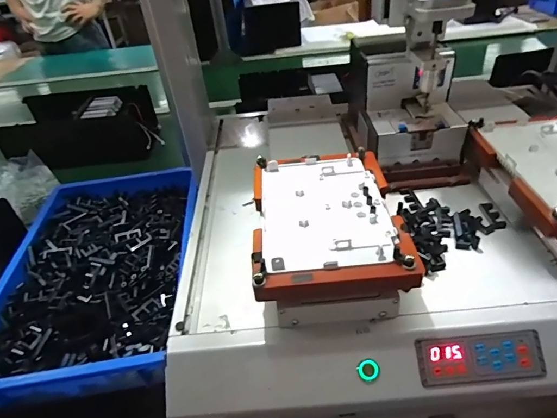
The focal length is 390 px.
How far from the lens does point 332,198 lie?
44.9 cm

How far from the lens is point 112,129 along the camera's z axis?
1033 millimetres

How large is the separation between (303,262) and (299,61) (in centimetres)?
145.6

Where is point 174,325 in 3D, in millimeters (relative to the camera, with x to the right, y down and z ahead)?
(-108, 122, 406)

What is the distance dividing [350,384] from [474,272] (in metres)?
0.188

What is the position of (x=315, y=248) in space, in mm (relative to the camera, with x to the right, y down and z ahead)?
(37, 39, 389)

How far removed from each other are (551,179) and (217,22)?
1357 millimetres

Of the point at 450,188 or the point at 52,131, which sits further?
the point at 52,131

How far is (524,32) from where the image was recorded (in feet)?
5.056

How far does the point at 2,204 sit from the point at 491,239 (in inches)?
29.42

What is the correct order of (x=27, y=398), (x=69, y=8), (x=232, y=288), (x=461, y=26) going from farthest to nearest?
1. (x=69, y=8)
2. (x=461, y=26)
3. (x=27, y=398)
4. (x=232, y=288)

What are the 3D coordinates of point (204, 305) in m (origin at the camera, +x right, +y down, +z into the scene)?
(-0.082, 0.106, 0.426)

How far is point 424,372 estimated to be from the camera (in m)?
0.367

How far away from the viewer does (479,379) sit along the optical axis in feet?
1.191

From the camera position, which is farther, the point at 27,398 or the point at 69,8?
the point at 69,8

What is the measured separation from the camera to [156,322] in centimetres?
54.9

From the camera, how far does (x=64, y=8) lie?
1.828m

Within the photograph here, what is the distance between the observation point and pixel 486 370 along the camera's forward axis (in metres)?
0.364

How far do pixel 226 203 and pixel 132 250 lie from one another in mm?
188

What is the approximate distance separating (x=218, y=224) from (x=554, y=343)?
39.8cm

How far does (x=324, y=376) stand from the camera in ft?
1.234

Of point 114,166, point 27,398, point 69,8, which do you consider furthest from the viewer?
point 69,8
